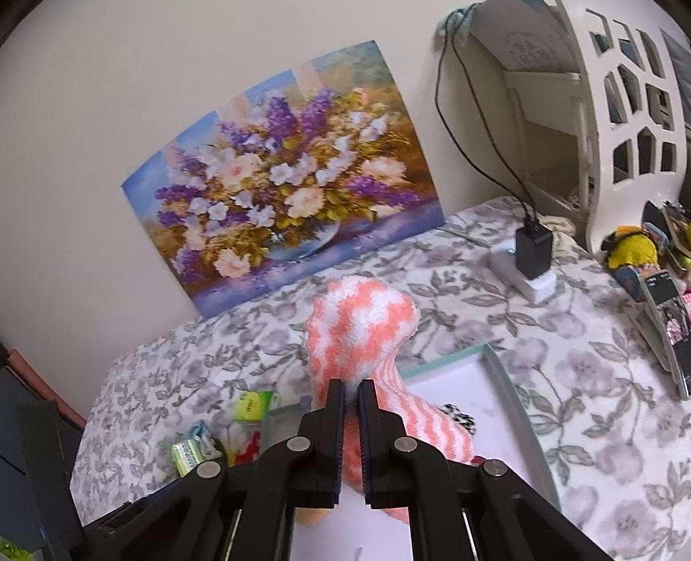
depth of the striped sock seen at (365, 336) = 118 mm.
the point at (248, 117) depth = 457 mm.
camera range to the point at (147, 300) = 666 mm.
direct distance the striped sock seen at (365, 336)–the point at (450, 245) = 443 mm.
range to the point at (307, 269) = 605 mm.
